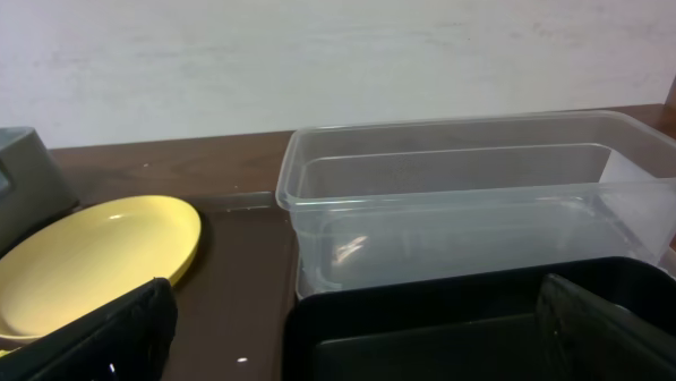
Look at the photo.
Question: How far apart are the jaw tips and the plate at (121, 244)? Use millimeters. Number only.
Answer: 369

Question: How far apart are the jaw tips and the black tray at (446, 329)? Use millimeters. Number only.
Answer: 206

